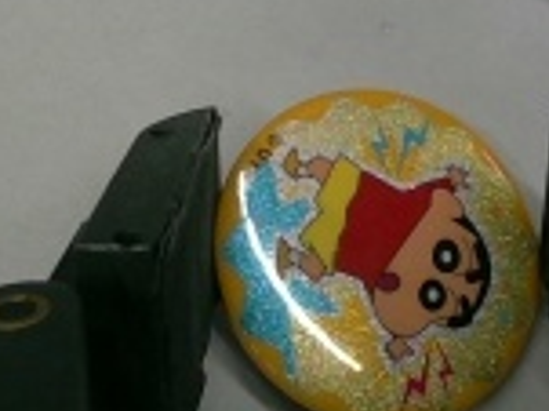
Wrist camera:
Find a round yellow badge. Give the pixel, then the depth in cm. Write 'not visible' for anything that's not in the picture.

(379, 263), 9 centimeters

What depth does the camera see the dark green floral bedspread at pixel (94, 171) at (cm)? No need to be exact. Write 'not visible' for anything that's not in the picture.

not visible

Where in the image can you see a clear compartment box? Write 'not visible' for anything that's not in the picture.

not visible

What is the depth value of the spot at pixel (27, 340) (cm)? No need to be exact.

6 centimeters

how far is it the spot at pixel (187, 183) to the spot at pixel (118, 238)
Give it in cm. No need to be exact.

1 centimeter

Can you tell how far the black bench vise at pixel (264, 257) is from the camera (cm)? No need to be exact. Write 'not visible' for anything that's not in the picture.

not visible

